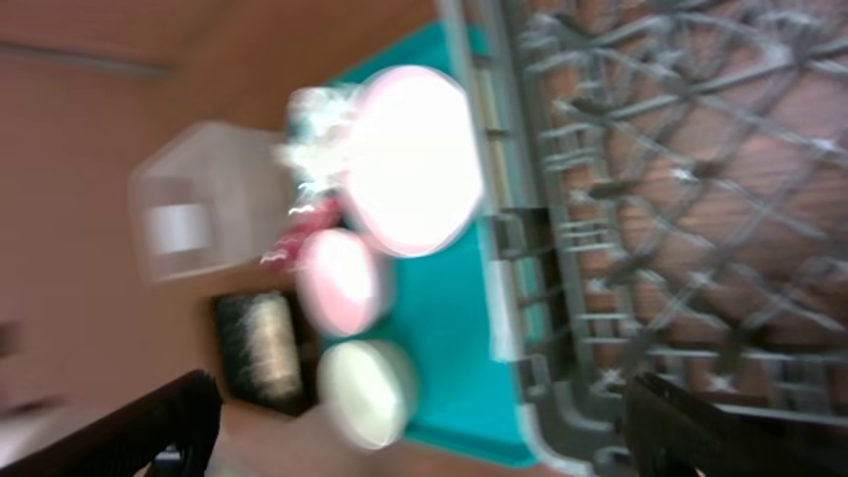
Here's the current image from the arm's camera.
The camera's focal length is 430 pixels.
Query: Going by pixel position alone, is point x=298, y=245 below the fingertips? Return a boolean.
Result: False
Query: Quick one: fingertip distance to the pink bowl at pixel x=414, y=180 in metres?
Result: About 0.349m
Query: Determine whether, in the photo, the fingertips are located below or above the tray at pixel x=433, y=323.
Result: Below
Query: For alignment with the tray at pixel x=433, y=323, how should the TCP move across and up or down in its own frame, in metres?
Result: 0.012m right / 0.196m down
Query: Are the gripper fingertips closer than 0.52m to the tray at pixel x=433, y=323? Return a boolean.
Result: True
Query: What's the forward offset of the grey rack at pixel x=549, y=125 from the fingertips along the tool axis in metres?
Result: About 0.255m
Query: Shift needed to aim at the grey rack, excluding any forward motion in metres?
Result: 0.094m right / 0.014m up
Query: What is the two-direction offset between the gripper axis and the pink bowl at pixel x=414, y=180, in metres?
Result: 0.009m left / 0.057m down
